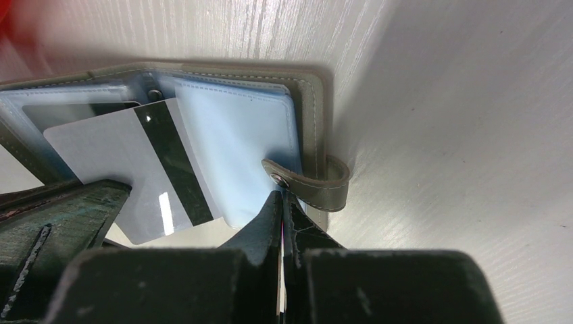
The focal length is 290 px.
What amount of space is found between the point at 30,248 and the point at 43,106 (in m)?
0.064

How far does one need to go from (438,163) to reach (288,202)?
62mm

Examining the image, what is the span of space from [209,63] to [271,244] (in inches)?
2.97

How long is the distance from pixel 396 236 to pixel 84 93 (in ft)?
0.526

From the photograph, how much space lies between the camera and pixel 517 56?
0.082m

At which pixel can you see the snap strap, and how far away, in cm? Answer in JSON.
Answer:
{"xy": [317, 185], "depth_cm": 11.9}

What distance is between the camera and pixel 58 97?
119 millimetres

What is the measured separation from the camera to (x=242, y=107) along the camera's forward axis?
115mm

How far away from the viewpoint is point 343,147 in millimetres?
124

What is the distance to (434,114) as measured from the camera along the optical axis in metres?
0.102

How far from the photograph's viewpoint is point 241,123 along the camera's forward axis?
0.398 ft

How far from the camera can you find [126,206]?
0.151 meters

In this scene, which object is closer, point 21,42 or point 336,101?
point 336,101

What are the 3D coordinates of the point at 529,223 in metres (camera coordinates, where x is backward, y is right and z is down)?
(-0.122, 0.103, 0.025)

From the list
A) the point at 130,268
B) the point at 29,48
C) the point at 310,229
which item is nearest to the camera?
the point at 130,268

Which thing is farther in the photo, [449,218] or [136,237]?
[136,237]

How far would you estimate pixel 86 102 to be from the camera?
120 millimetres

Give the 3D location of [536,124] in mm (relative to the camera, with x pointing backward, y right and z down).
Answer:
(-94, 81, -13)
